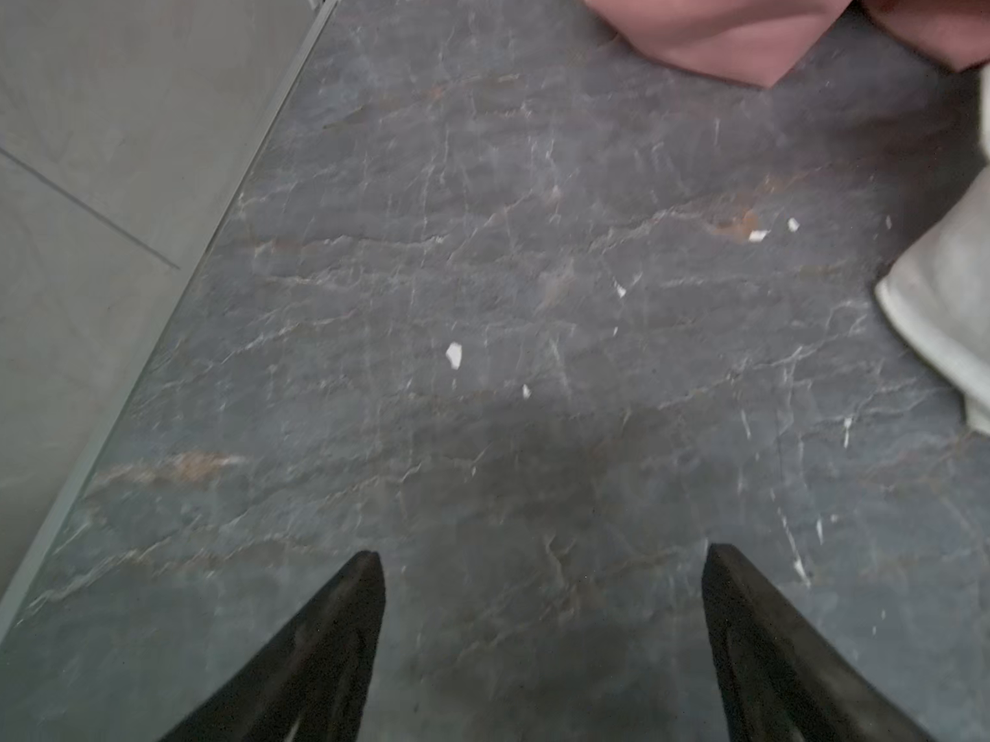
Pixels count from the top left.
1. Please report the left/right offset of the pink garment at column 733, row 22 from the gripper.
right by 8.6 cm
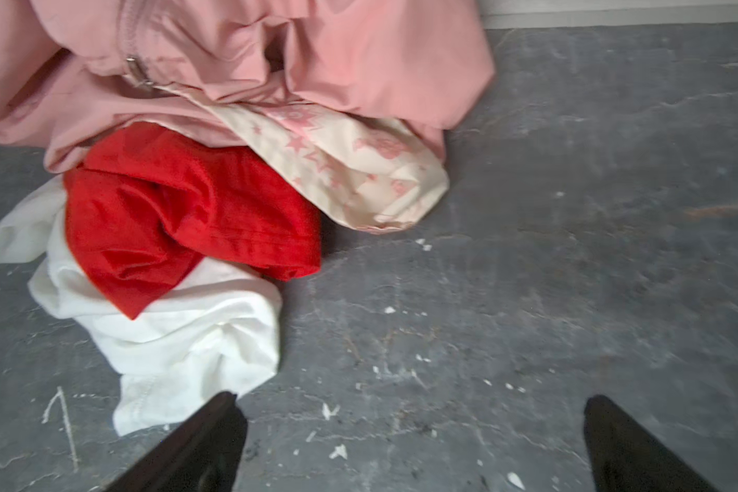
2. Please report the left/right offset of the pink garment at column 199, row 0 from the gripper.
left by 14.7 cm
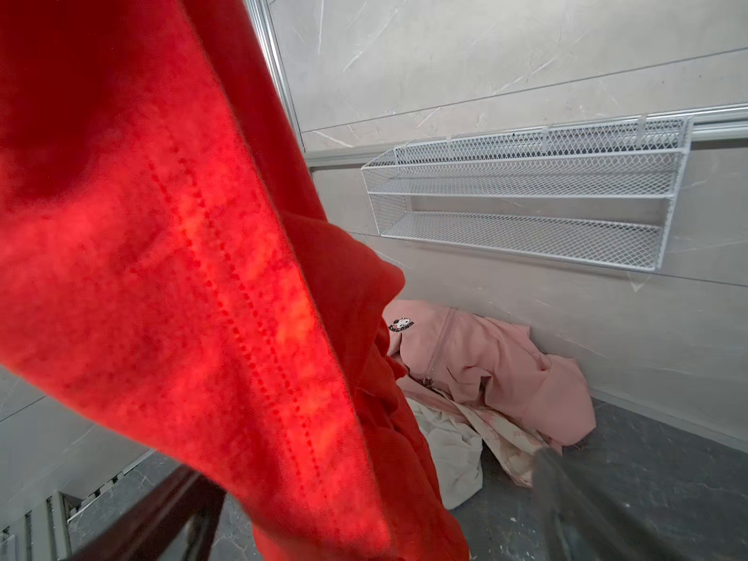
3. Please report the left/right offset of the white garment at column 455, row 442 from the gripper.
right by 12.2 cm
